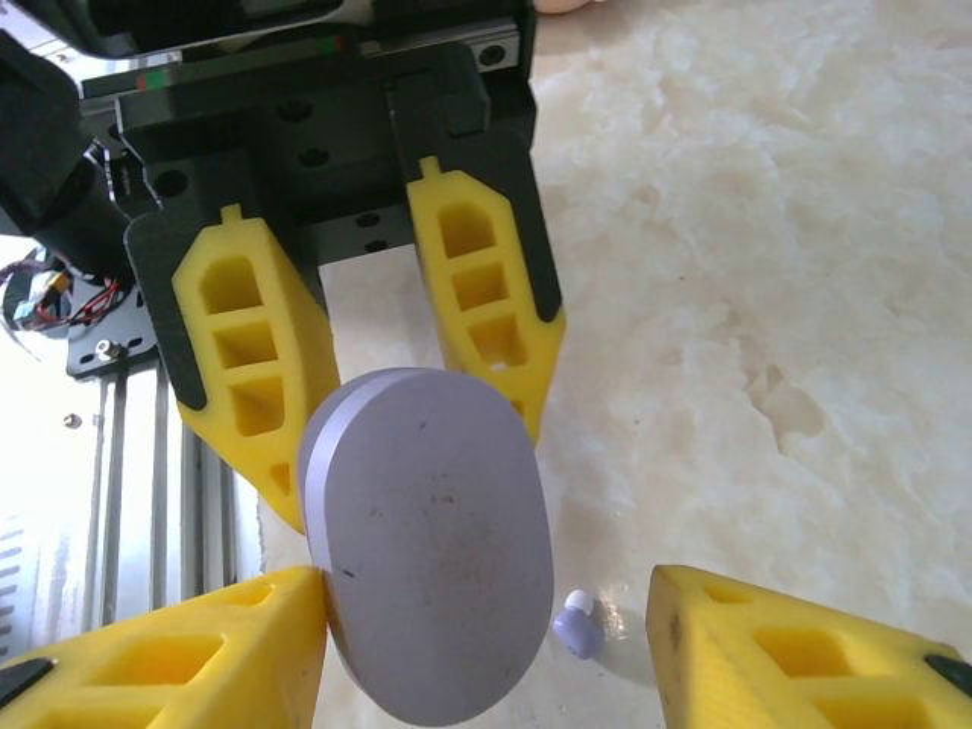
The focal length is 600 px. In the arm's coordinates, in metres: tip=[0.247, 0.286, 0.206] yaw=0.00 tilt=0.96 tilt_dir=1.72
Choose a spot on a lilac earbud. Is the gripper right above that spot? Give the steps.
Lilac earbud: pixel (574, 629)
Going straight down, the gripper lands at: (490, 596)
Offset right in the picture ≈ 0.000 m
Offset up in the picture ≈ 0.009 m, after correcting for the viewing angle (in raw pixels, the point is below the landing spot)
Picture right, in the arm's axes = (cos(yaw), sin(yaw)) = (cos(0.00), sin(0.00)) = (1.000, 0.000)
Picture up, in the arm's axes = (-sin(yaw), cos(yaw)) = (0.000, 1.000)
Move = offset right × picture right + offset up × picture up = 0.000 × (1.000, 0.000) + 0.009 × (0.000, 1.000) = (0.000, 0.009) m
New position = tip + move = (0.247, 0.286) + (0.000, 0.009) = (0.247, 0.295) m
Distance to move = √(0.000² + 0.009²) = 0.009 m
Lined up (within 0.02 m)? 0.009 < 0.02, so yes
